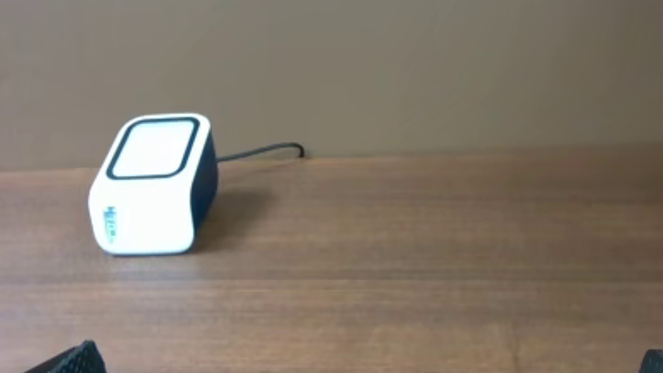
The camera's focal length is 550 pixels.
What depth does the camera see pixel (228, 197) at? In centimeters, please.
57.3 cm.
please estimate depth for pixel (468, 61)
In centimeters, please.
56.7 cm.
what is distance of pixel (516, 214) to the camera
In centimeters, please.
48.3 cm.
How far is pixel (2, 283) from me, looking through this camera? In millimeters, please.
473 mm.
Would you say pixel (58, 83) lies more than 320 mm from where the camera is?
Yes.
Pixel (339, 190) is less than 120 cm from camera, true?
Yes.
